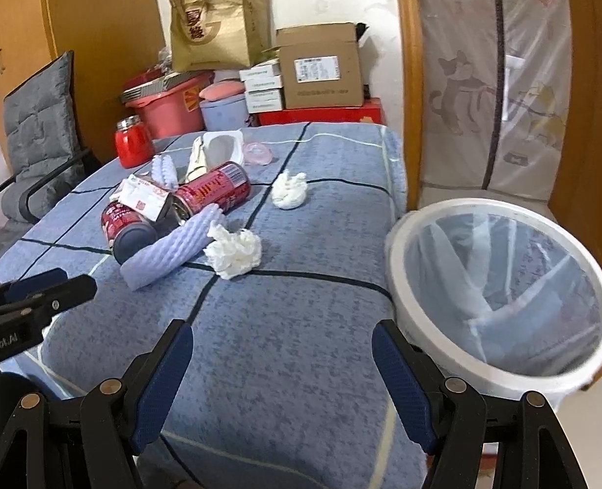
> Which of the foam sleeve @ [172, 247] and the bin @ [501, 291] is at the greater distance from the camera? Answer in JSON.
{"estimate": "bin"}
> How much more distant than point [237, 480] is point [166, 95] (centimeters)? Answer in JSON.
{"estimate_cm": 64.4}
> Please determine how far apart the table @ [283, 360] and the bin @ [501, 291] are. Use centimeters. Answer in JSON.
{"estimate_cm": 32.4}
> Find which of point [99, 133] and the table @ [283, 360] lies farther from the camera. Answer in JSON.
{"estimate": "point [99, 133]"}
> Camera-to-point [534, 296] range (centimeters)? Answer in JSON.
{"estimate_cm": 28.9}
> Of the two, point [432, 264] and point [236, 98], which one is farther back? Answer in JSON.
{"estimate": "point [236, 98]"}
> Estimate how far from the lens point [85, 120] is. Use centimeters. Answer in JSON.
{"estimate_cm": 72.2}
